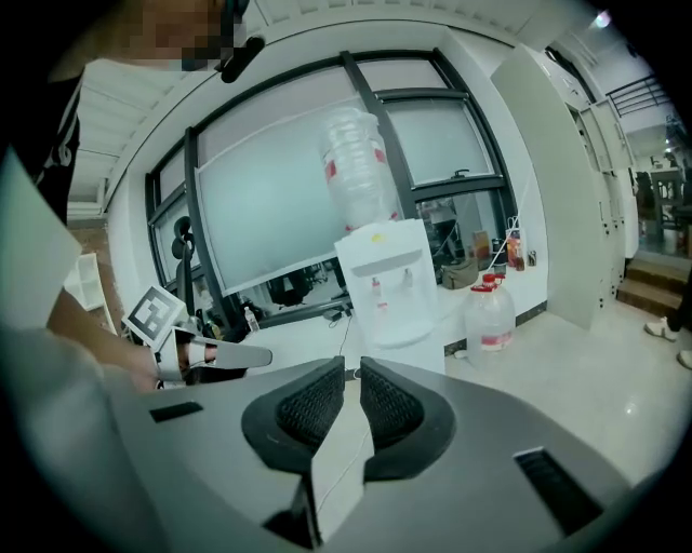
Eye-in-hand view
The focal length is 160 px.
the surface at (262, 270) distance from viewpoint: 1243 millimeters
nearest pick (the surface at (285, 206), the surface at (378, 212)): the surface at (378, 212)
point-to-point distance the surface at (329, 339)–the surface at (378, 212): 721 millimeters
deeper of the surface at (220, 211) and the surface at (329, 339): the surface at (220, 211)
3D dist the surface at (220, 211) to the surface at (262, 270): 686 millimeters
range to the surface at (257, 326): 1198 millimeters
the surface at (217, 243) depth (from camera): 1220 millimeters
